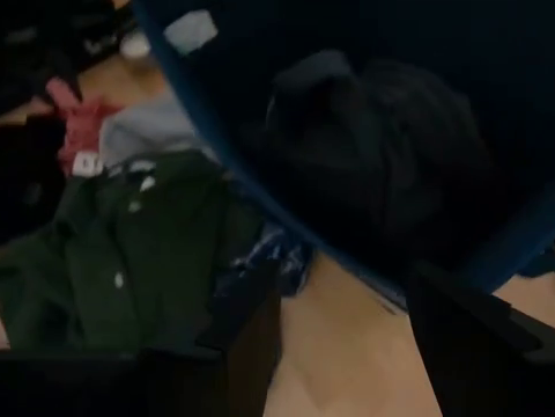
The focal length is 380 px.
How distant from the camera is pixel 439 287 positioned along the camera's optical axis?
80 millimetres

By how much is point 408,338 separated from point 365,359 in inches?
2.26

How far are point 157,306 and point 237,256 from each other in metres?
0.098

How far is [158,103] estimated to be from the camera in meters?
0.555

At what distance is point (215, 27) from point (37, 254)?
1.005 ft

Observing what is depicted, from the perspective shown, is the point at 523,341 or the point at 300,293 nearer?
the point at 523,341

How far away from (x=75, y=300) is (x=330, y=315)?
11.18 inches

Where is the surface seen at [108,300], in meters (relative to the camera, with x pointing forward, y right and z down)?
(0.395, -0.173, 0.094)

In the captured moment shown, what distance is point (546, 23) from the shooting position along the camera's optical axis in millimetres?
311

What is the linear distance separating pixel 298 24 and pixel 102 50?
1.214ft

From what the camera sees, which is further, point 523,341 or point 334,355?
point 334,355

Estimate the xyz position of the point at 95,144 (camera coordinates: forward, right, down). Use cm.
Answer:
(56.7, -26.6, -9.4)

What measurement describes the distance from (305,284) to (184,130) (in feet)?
0.917

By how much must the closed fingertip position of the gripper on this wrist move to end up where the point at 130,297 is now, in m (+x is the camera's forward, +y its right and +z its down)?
(0.285, -0.169, 0.072)

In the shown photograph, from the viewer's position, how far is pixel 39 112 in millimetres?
576

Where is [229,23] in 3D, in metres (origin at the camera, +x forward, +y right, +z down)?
(0.413, -0.052, -0.202)

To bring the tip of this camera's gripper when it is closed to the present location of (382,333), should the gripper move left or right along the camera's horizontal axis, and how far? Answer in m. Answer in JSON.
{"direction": "right", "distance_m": 0.108}

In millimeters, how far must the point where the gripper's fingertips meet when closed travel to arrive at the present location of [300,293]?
376

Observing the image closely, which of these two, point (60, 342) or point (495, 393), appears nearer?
point (495, 393)

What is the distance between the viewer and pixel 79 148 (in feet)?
1.820

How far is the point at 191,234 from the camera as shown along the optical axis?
0.404 metres

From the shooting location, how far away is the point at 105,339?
0.394m

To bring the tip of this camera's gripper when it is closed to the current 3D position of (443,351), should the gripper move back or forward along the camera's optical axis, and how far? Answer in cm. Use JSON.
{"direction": "back", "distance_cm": 3.0}

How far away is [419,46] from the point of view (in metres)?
0.434

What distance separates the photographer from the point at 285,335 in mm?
456
